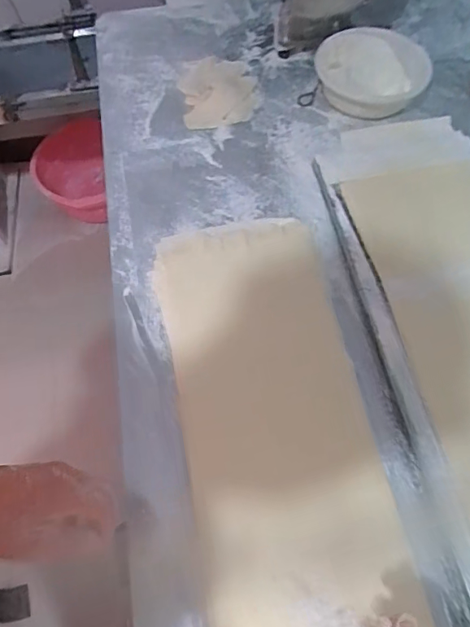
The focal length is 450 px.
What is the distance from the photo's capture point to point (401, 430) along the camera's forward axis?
562 millimetres

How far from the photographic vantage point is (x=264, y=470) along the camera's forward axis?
0.582m

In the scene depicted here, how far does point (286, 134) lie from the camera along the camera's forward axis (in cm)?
80.8

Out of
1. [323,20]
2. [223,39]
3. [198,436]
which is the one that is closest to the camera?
[198,436]

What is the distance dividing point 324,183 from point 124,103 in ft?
1.358

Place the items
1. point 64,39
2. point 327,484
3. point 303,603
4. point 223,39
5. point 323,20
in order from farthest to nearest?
point 64,39 > point 223,39 > point 323,20 > point 327,484 > point 303,603

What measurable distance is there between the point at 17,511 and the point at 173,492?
299 millimetres

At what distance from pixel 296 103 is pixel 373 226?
1.124 ft

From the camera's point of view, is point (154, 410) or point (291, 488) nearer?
point (291, 488)

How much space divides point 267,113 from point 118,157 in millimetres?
281

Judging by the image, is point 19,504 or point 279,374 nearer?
point 19,504

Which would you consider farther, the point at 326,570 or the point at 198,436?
the point at 198,436

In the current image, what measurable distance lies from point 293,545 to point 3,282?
1.481 m

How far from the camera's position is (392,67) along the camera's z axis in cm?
83.9

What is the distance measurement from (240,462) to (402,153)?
0.563 m

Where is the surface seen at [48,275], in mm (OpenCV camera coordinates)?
(-698, -141, 1700)

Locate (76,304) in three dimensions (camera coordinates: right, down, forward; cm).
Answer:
(-58.2, -3.1, 166.3)

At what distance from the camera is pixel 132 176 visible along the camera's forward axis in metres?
0.769

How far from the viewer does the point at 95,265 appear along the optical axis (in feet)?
5.793

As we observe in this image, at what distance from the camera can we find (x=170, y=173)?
766 millimetres

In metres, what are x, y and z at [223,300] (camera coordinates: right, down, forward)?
(-0.017, -0.019, 0.667)

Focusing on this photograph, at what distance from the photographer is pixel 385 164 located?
0.751 metres

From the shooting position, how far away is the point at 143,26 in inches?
35.80
